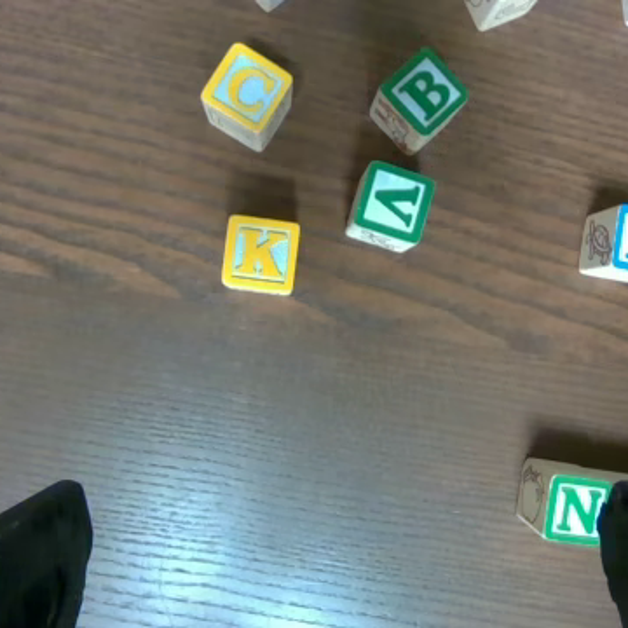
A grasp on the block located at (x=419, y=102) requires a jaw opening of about 39 millimetres.
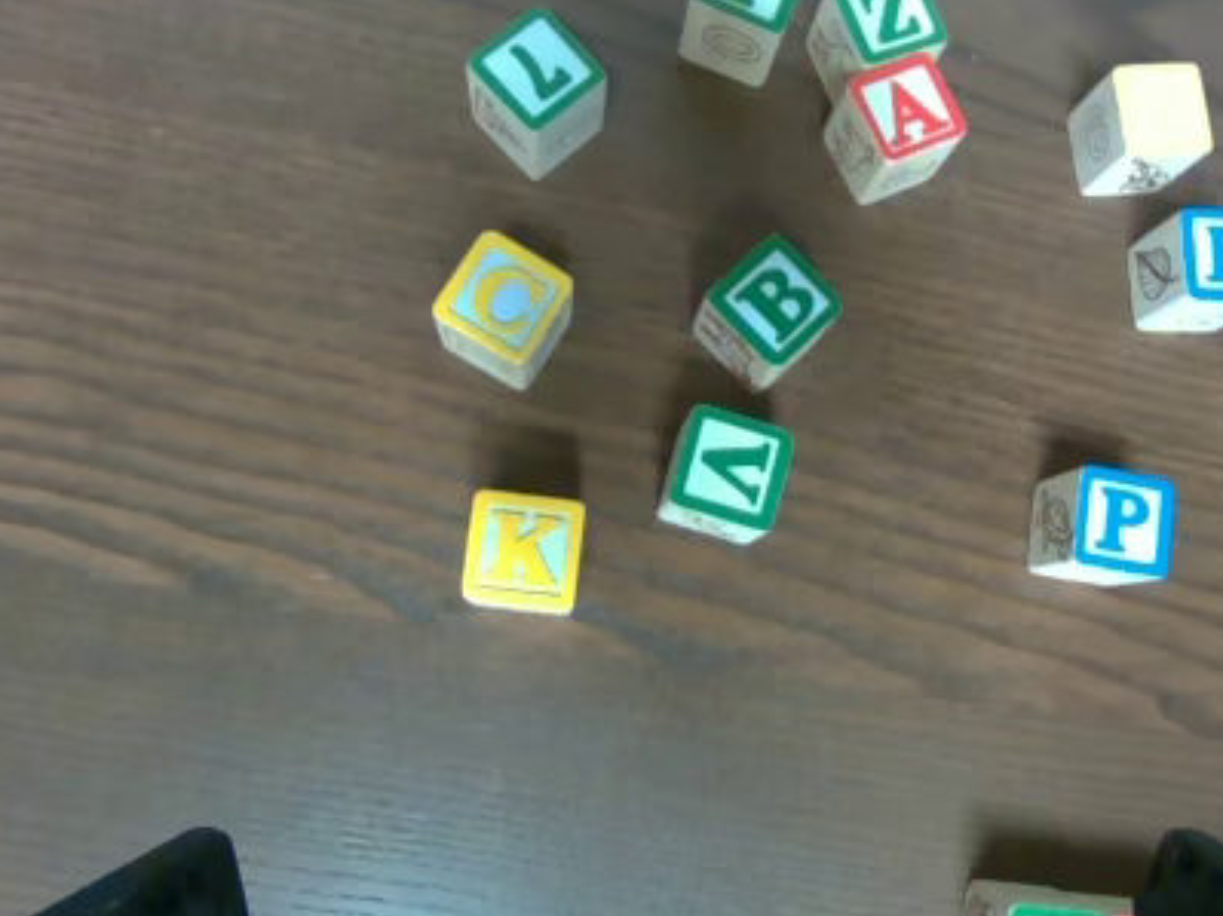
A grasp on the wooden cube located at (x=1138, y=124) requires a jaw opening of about 42 millimetres.
